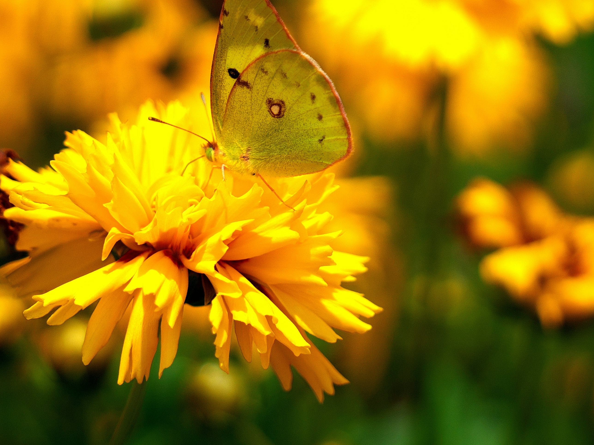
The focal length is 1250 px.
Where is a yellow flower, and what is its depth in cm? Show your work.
Position in the image: (183, 252)
Edges: (1, 182), (369, 315)
Size in pixels = sqrt((369 - 1)^2 + (315 - 182)^2) = 391 px
Actual size ≈ 5.2 cm
Depth = focal length * actual size / size in pixels = 1250 * 5.2 / 391 = 16.6 cm
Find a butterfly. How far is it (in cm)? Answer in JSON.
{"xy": [270, 96], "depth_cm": 18.1}
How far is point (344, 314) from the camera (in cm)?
16.4
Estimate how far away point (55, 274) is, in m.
0.170
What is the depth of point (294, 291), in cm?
16.7
